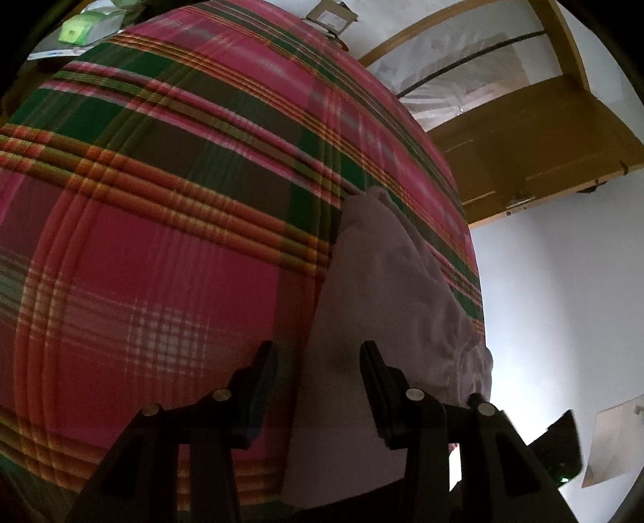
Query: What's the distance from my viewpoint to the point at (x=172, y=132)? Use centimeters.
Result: Maybe 11.3 cm.
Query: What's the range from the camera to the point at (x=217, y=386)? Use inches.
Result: Approximately 4.1 in.
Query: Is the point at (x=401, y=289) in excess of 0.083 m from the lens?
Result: Yes.
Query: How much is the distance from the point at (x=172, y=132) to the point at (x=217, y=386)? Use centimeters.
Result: Close to 15.0 cm.
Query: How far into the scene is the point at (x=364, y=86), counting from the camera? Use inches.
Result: Close to 14.2 in.
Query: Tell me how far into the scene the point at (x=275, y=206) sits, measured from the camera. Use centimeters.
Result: Somewhere near 15.6 cm.
